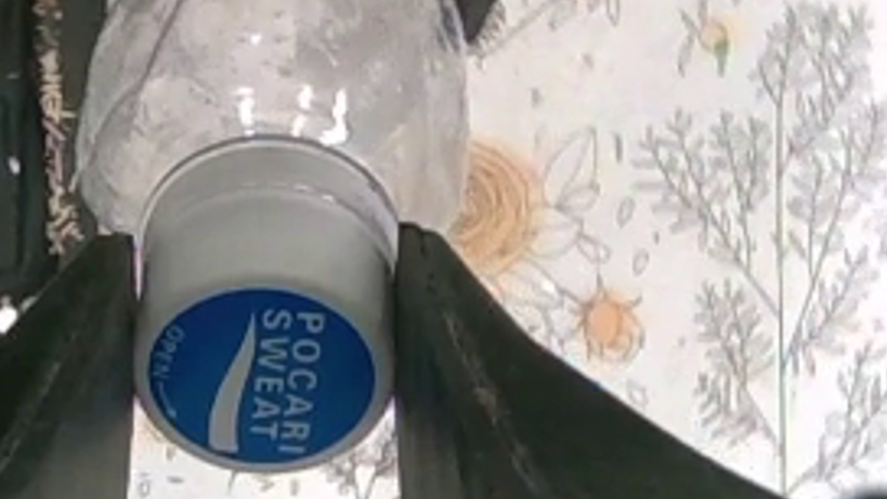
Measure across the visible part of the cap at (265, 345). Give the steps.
Actual size ≈ 3.8 cm
Edges: (262, 471), (270, 138)
Size in the image = √((270 − 262)² + (471 − 138)²) = 333 px
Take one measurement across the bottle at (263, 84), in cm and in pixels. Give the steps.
Actual size ≈ 5.4 cm
Edges: (89, 84), (464, 84)
Size in the image = 464 − 89 = 375 px
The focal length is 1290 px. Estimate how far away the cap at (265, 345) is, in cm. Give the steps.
Depth = focal length × actual size / size in the image = 1290 × 3.8 / 333 = 14.7 cm
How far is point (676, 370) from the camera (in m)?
0.378
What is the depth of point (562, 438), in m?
0.085
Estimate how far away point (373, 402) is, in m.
0.141
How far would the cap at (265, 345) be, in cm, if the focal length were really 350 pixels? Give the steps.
Depth = focal length × actual size / size in the image = 350 × 3.8 / 333 = 4.0 cm
